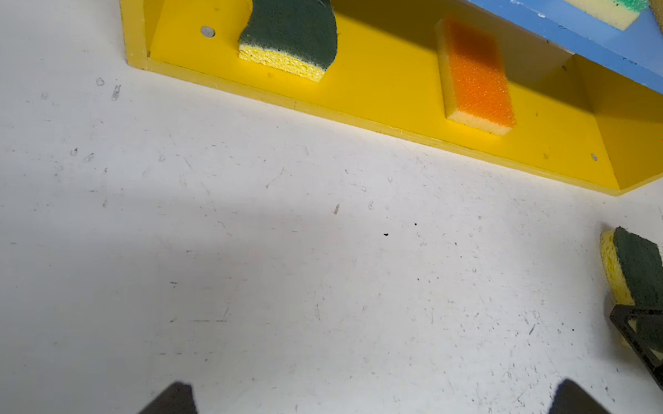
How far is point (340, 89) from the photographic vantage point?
0.304 meters

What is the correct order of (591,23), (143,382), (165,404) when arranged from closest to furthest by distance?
(165,404)
(143,382)
(591,23)

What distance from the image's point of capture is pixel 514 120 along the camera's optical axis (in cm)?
34.4

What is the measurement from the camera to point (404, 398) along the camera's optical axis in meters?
0.243

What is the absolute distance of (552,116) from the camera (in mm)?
407

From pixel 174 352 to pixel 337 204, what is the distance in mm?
132

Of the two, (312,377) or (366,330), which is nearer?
(312,377)

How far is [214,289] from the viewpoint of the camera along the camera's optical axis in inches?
9.01

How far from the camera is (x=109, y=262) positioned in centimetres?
21.6

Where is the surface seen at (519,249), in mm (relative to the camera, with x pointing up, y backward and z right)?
(-35, -328, 172)

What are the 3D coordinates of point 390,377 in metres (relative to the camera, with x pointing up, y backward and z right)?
(-0.102, -0.245, 0.039)

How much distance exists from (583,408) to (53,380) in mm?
216

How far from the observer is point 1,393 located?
7.28 inches

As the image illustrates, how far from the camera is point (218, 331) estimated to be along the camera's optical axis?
22.2cm

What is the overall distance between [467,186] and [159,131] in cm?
25.0

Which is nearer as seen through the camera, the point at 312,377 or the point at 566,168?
the point at 312,377

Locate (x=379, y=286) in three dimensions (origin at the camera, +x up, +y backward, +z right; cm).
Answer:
(-5.1, -26.6, 3.5)

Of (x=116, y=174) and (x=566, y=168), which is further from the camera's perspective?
(x=566, y=168)

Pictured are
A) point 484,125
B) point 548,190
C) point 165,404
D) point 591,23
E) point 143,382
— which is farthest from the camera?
point 548,190

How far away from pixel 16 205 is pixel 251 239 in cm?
11.8

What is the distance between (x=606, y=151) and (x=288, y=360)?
0.437 m

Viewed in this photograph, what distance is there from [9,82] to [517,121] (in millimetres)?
408

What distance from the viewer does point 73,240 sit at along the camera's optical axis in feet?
0.703
